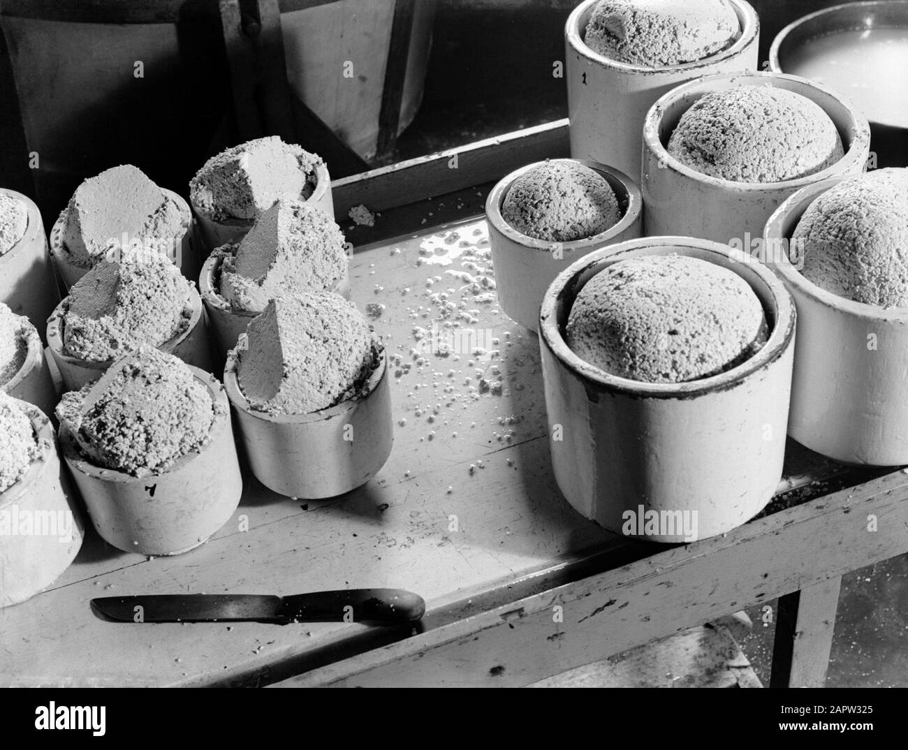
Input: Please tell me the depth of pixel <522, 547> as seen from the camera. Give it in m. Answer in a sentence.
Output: It's 1.35 m away.
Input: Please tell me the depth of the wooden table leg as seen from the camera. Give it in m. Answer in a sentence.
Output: It's 1.58 m away.
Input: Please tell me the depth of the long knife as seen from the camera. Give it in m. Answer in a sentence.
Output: It's 1.30 m away.
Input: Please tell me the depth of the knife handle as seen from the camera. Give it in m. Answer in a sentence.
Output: It's 1.30 m away.
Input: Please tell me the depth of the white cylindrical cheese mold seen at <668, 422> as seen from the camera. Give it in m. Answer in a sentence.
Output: It's 1.24 m away.
